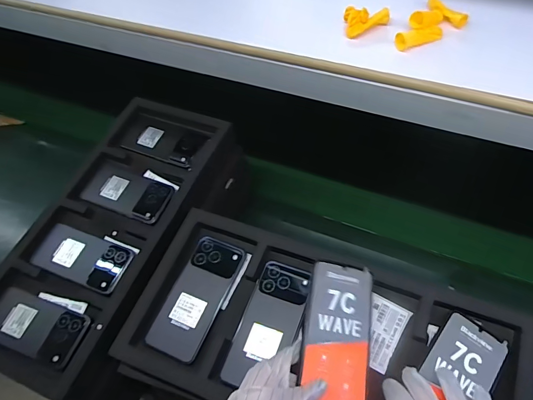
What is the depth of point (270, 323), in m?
0.47
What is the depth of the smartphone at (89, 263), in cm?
57.7
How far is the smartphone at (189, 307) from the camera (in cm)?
50.1
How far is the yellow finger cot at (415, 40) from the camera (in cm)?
44.4
